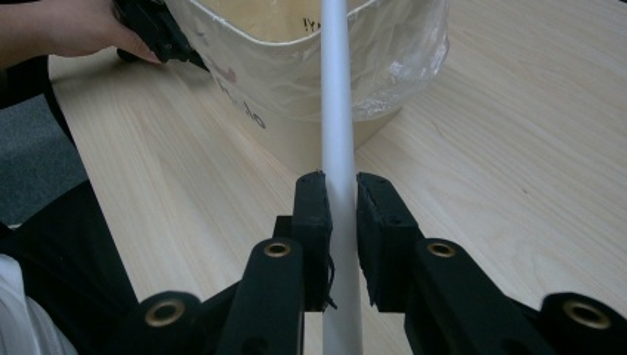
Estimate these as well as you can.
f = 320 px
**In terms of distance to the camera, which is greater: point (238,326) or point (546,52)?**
Point (546,52), it's more distant.

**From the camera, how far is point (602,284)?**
I'd estimate 8.8 inches.

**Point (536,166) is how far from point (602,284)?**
3.9 inches

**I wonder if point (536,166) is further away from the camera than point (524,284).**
Yep

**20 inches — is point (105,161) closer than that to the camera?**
Yep

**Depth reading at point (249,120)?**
Around 11.4 inches.

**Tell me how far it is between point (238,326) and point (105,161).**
roughly 13.3 inches

